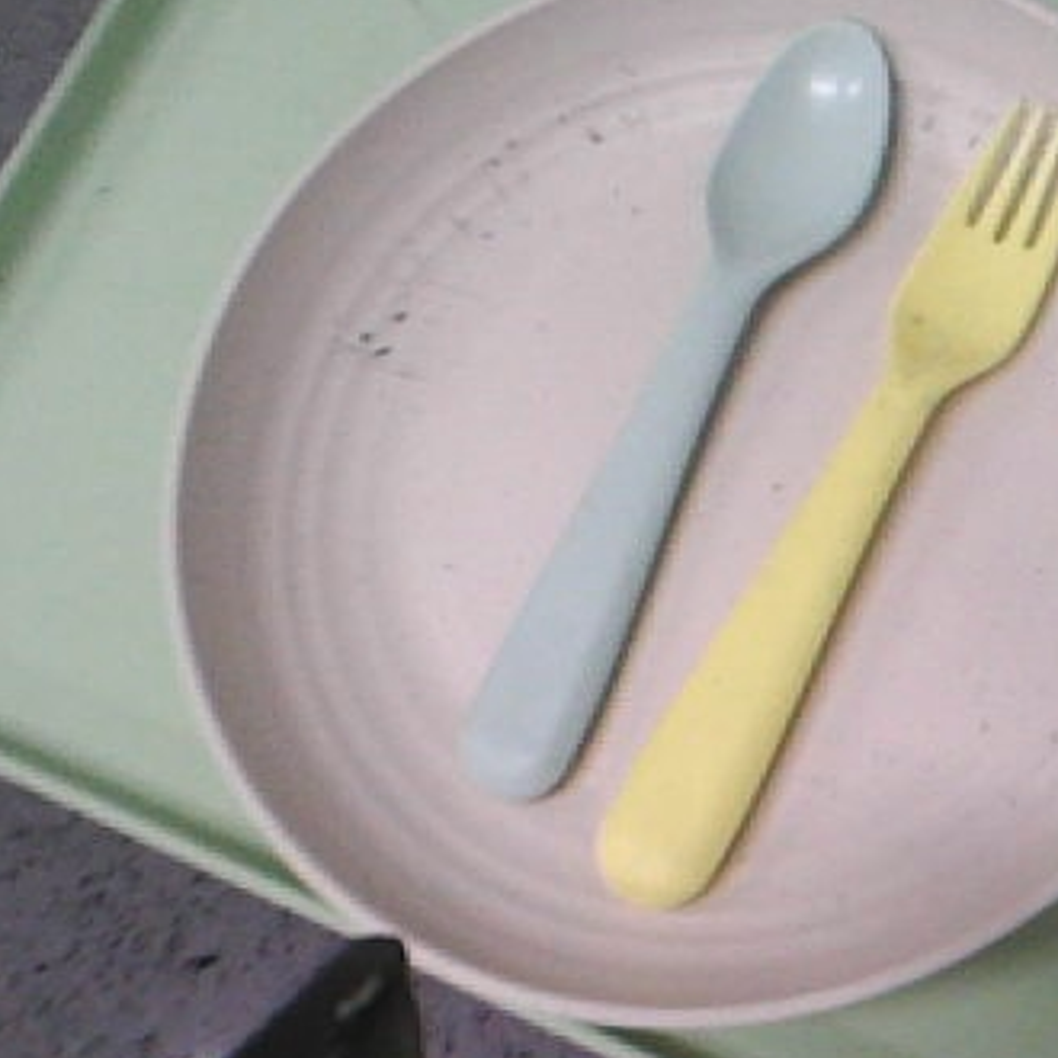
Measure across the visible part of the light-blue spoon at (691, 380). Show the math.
Physical span ≈ 16.2 cm
Edges: (488, 788), (866, 31)
Span in the image = √((866 - 488)² + (788 - 31)²) = 846 px
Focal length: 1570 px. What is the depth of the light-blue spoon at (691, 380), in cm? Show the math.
Distance = focal length × physical span / span in the image = 1570 × 16.2 / 846 = 30.1 cm
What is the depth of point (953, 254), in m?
0.300
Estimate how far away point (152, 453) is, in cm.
32.3
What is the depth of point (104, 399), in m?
0.329
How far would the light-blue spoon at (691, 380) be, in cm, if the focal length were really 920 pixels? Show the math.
Distance = focal length × physical span / span in the image = 920 × 16.2 / 846 = 17.6 cm
